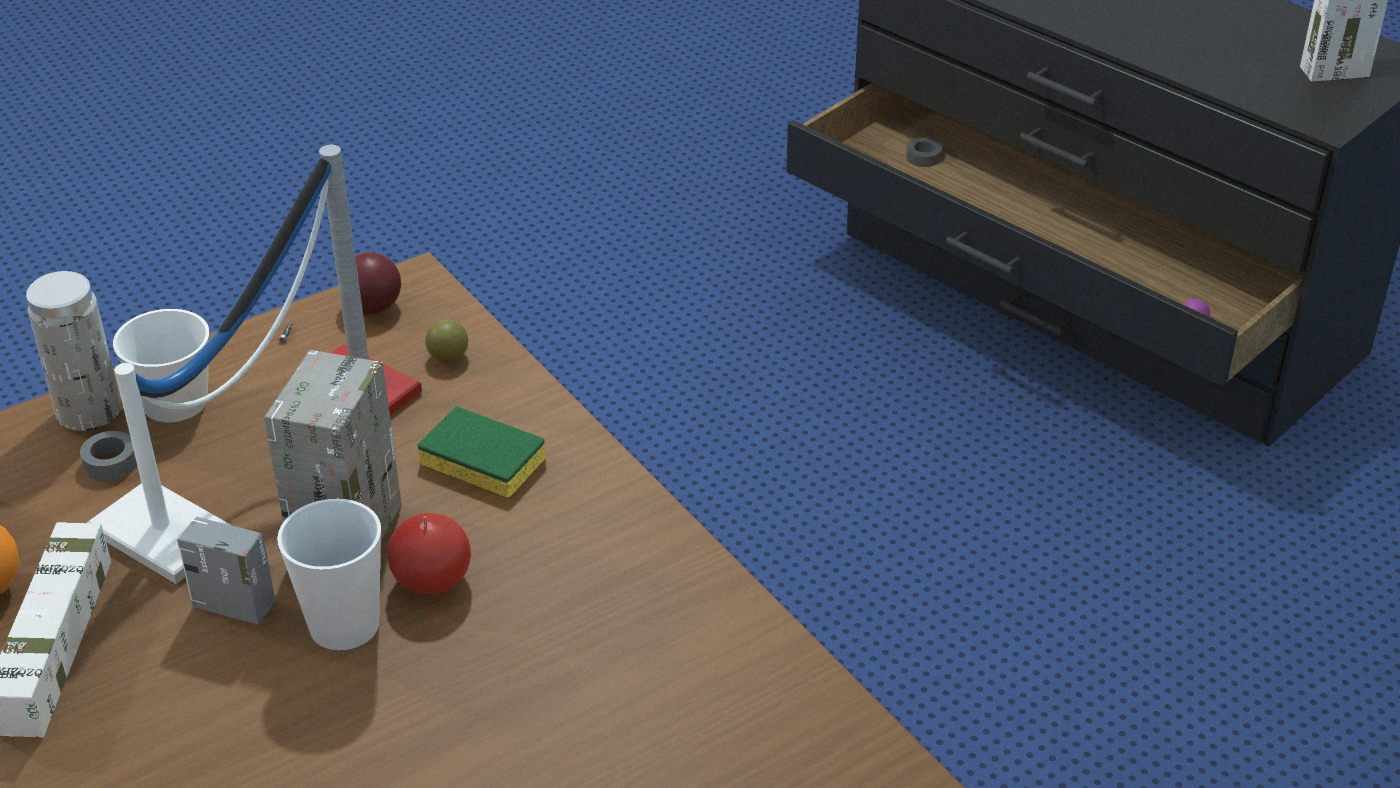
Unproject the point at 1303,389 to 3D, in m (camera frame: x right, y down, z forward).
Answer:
(0.880, -0.007, 2.917)

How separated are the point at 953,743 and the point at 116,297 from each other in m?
1.556

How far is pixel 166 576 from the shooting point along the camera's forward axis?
5.792ft

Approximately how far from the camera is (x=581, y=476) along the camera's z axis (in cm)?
187.4

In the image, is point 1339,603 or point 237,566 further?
point 1339,603

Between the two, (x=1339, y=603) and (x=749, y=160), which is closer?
(x=1339, y=603)

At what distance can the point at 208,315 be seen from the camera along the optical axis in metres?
3.164

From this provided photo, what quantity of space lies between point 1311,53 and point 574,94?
4.730 feet

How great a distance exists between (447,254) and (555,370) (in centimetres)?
36.2

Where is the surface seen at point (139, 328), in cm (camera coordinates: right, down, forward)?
(-54.3, -6.3, 193.8)

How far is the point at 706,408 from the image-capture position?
2985 mm

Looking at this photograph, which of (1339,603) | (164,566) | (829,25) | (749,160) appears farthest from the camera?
(829,25)

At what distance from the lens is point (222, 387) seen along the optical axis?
1.800m

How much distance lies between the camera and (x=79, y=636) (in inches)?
67.18

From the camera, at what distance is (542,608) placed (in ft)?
5.711

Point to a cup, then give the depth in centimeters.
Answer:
(337, 589), 164.5 centimeters

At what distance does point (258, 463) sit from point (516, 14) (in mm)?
2185

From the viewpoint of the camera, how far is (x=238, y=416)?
1.942 m
